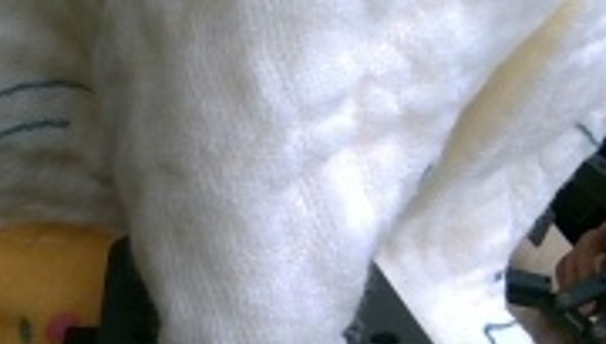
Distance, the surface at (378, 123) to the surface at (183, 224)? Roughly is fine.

2 centimeters.

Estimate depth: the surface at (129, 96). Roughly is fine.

7 centimeters.

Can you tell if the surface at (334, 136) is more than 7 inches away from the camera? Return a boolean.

False

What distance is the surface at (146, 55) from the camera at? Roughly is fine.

7 centimeters.

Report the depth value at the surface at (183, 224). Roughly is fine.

7 centimeters.

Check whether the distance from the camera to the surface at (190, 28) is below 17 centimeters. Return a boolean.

True

